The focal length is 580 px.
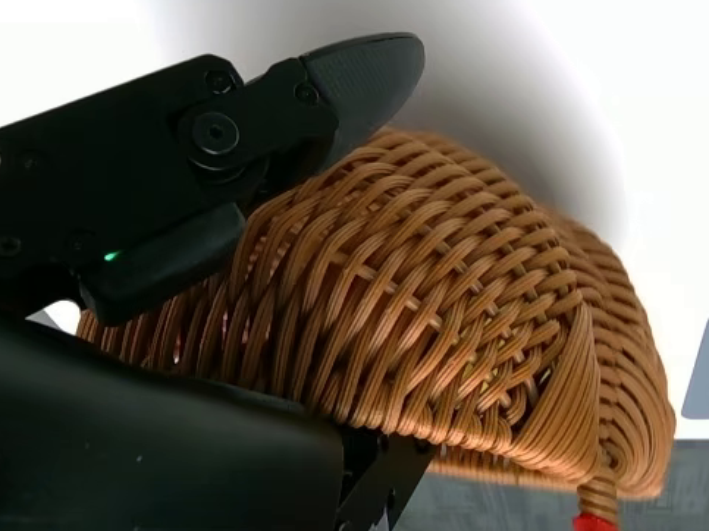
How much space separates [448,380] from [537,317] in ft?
0.084

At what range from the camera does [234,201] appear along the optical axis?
3.26 inches

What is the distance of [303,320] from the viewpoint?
10.4cm

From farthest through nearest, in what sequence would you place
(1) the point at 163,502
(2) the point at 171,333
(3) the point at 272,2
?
(3) the point at 272,2 → (2) the point at 171,333 → (1) the point at 163,502

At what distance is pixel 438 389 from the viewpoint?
10.6 cm

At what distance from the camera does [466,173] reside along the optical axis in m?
0.130

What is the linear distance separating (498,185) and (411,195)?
1.07 inches

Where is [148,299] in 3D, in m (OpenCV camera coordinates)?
(-0.027, 0.005, 0.076)

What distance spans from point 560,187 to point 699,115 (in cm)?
5.0

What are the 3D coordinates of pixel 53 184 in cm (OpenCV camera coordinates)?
(-3.8, -1.0, 7.1)

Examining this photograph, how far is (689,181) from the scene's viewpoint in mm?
213

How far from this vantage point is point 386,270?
10.7 cm

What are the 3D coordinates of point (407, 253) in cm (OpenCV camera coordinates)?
(1.0, -0.2, 11.0)

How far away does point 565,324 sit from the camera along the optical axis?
0.401 ft

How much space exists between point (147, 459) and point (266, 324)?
0.143 ft

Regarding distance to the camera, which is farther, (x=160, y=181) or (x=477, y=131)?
(x=477, y=131)

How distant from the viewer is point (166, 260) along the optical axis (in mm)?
77

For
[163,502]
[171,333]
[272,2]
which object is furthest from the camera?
[272,2]

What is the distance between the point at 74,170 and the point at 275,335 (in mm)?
46

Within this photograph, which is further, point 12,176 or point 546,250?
point 546,250

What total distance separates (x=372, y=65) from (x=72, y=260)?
0.189 feet

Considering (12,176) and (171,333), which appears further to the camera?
(171,333)

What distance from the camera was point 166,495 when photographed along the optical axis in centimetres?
6.3
